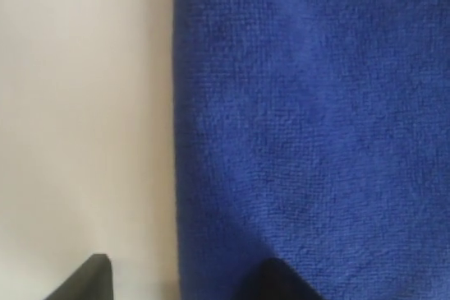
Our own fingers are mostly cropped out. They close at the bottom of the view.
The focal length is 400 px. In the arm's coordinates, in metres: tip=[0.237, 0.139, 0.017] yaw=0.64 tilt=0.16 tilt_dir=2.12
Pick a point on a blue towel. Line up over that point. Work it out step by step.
Blue towel: pixel (312, 103)
Going straight down, the gripper lands at: (184, 288)
Offset right in the image ≈ 0.034 m
Offset up in the image ≈ 0.054 m
Image right, in the arm's axes = (cos(yaw), sin(yaw)) = (cos(0.64), sin(0.64)) = (0.802, 0.597)
Image up, in the arm's axes = (-sin(yaw), cos(yaw)) = (-0.597, 0.802)
Move = offset right × image right + offset up × image up = 0.034 × (0.802, 0.597) + 0.054 × (-0.597, 0.802) = (-0.005, 0.064) m
Target = tip + move = (0.237, 0.139) + (-0.005, 0.064) = (0.232, 0.203) m
Distance to move = √((-0.005)² + 0.064²) = 0.064 m
Lined up to begin with (within 0.02 m)? 0.064 ≥ 0.02, so no
